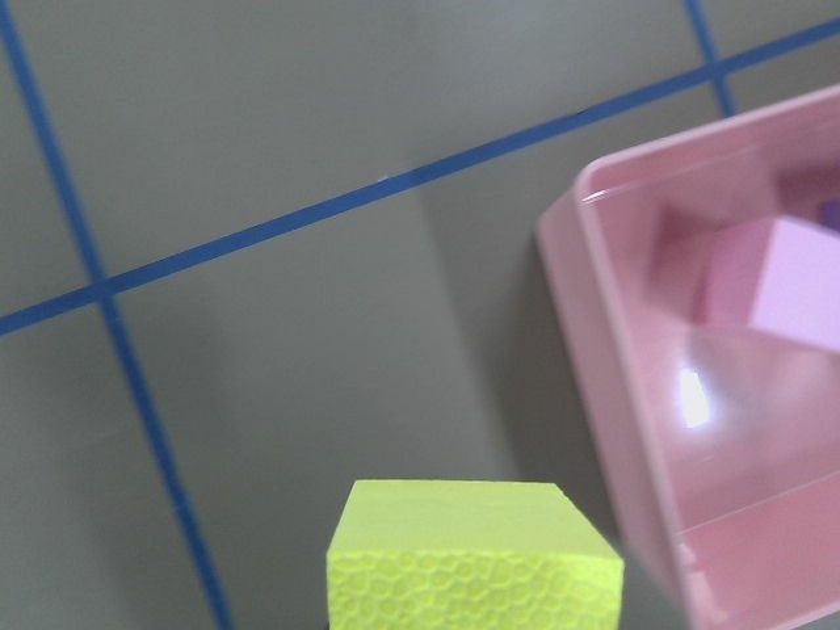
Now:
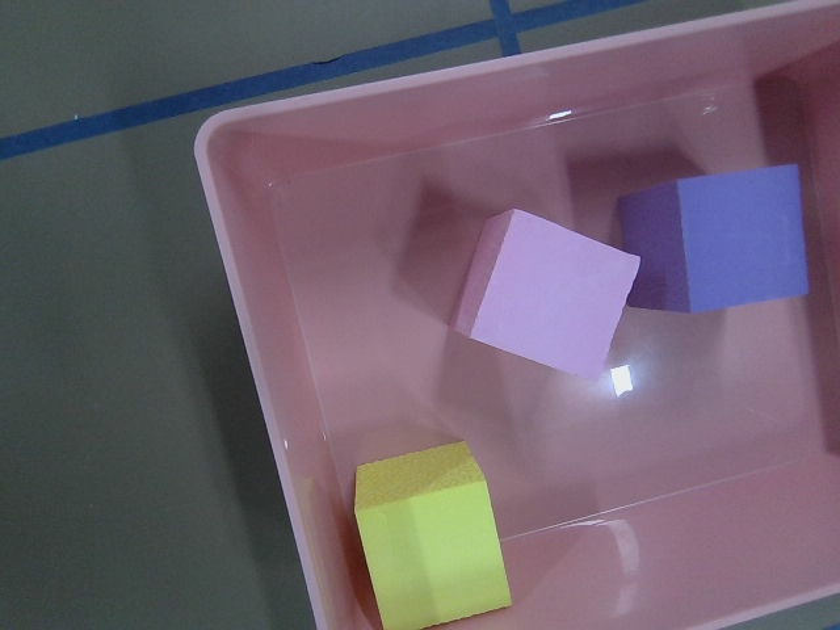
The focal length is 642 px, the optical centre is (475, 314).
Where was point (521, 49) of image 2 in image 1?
[730, 89]
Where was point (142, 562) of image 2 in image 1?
hidden
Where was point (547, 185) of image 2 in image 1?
[761, 198]
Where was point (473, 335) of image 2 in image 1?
[753, 323]
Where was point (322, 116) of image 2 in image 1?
[653, 157]
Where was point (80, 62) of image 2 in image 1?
[381, 134]
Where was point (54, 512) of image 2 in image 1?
hidden
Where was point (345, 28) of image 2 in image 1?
[587, 86]
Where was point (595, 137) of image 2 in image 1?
[796, 155]
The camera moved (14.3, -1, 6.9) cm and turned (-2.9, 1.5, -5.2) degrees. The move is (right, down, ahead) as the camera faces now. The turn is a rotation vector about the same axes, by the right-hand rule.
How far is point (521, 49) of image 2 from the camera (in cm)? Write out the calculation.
Same point in image 1: (730, 89)
Lens distortion: small
With the camera's turn undone = (730, 89) rotated by (2.9, -1.5, 5.2) degrees = (736, 78)
Disparity in x = 736 - 521 = 215 px
Pixels from centre = 736 - 475 = 261 px
Depth = (focal length * move right - pixels from centre * move ahead) / disparity = (642 * 14.3 - 261 * 6.9) / 215 = (9180.6 - 1800.9) / 215 = 7379.7 / 215 = 34.3 cm
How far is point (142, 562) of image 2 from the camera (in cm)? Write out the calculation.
Same point in image 1: hidden, so can't triangulate
Depth by eye ≈ 34.5 cm
